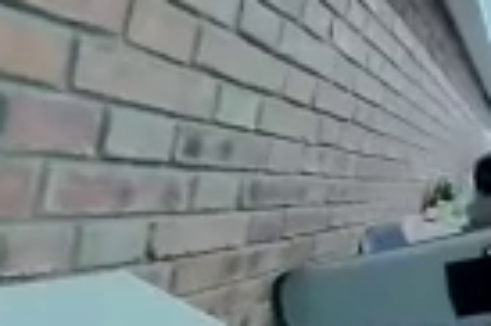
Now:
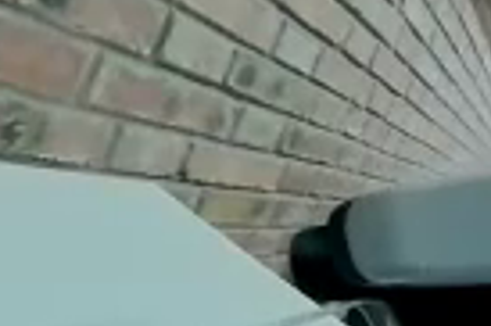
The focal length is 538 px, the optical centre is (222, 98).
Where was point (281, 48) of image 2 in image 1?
[221, 111]
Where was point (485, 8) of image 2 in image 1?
[414, 17]
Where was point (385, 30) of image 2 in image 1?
[320, 66]
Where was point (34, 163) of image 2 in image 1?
[2, 282]
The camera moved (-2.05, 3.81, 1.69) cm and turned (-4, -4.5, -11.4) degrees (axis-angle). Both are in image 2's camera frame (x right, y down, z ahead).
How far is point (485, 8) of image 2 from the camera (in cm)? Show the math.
Match in image 1: (414, 17)
Lens distortion: too large to triangulate
Estimated depth ≈ 137.8 cm
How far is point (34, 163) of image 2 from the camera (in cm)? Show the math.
Match in image 1: (2, 282)
Lens distortion: too large to triangulate
Estimated depth ≈ 46.5 cm
